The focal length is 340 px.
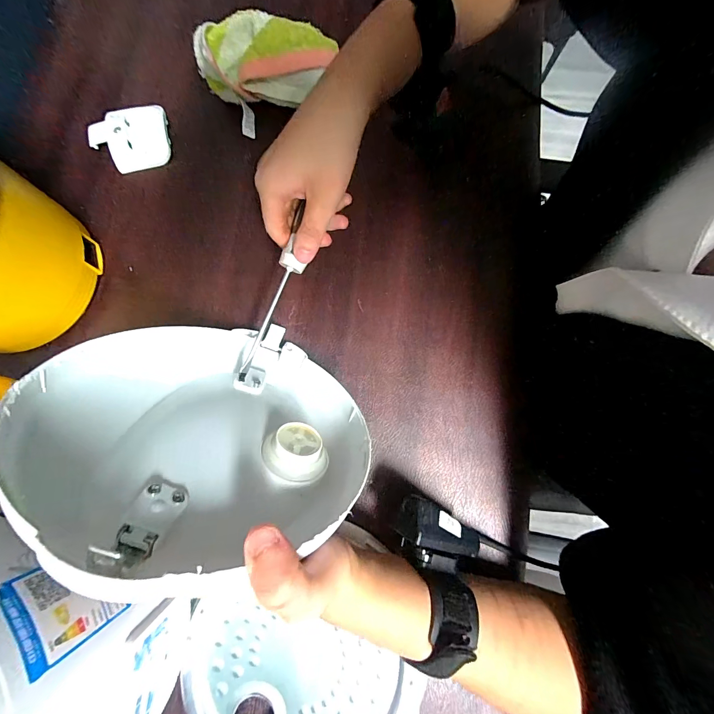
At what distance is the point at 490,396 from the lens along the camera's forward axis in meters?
0.326

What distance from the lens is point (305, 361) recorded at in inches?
12.29

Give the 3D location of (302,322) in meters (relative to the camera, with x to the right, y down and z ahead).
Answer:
(-0.056, -0.036, 0.338)

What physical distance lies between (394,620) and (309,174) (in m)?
0.292

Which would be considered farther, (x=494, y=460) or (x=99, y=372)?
(x=494, y=460)

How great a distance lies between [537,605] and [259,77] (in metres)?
0.533

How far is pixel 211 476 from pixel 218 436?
0.130 ft

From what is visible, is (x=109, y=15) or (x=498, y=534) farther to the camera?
(x=109, y=15)

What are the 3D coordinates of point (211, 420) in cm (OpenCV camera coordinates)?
(-10.8, 4.7, 25.0)

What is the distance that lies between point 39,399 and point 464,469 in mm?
323

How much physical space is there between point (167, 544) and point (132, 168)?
39.2 centimetres

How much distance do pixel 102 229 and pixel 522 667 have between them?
1.733 feet

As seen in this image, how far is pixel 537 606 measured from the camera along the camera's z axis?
0.256 m

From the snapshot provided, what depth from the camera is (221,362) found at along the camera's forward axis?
0.299 meters

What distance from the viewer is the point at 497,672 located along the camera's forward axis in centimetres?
22.9

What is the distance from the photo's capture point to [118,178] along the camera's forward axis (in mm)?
365

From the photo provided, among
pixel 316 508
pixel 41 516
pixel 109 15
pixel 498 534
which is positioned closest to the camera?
pixel 41 516

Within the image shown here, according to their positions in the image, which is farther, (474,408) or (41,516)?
(474,408)

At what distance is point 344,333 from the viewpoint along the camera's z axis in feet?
1.104

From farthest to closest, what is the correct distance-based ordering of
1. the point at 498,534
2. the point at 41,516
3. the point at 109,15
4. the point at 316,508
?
1. the point at 109,15
2. the point at 498,534
3. the point at 316,508
4. the point at 41,516

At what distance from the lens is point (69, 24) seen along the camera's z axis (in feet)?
1.462

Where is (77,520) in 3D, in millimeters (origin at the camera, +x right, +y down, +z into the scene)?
(-134, 78, 162)

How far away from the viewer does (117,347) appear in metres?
0.246
